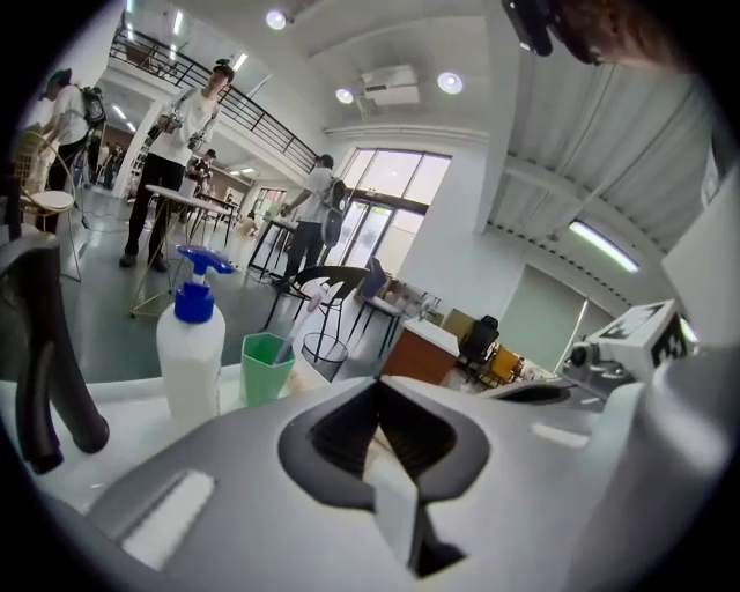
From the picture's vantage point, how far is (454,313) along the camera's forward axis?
338.4 centimetres

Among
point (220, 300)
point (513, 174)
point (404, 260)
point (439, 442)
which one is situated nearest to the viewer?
point (439, 442)

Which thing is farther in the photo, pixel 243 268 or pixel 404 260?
pixel 404 260

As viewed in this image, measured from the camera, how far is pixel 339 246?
16.614ft

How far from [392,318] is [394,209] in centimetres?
388.6

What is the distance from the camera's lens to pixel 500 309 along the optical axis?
10.179ft

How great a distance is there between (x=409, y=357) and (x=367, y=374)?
43.4 cm

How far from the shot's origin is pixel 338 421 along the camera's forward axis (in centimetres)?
7.1

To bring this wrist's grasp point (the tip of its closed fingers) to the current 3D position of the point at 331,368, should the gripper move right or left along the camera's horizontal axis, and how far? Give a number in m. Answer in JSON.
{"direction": "left", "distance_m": 0.210}

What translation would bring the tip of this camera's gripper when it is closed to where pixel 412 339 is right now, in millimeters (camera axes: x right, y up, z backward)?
(250, -252, -1007)

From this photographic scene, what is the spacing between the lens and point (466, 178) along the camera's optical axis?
3415 mm

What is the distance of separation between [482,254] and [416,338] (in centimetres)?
317.6

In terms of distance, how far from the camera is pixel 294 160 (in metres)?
4.591

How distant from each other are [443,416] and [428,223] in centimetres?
423.9

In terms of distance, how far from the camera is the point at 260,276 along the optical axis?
1.931m

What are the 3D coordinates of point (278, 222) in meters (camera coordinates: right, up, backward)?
(-1.187, 0.886, -1.933)

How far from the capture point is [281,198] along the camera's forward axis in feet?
18.748

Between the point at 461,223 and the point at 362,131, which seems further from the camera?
the point at 362,131

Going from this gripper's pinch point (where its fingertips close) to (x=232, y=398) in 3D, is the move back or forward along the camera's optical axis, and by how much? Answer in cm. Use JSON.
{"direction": "forward", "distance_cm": 6.6}

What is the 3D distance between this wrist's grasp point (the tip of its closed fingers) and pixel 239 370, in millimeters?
253

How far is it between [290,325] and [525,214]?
3670 millimetres

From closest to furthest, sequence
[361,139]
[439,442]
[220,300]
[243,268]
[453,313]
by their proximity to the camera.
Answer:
1. [439,442]
2. [220,300]
3. [243,268]
4. [453,313]
5. [361,139]

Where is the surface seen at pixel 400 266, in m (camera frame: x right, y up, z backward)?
(0.630, 0.618, -3.946)

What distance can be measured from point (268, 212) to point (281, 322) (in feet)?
19.356

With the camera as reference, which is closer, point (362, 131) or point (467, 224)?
point (467, 224)

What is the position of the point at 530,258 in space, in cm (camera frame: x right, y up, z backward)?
(326.7, 72.8, -287.1)

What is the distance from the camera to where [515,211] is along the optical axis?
2.297m
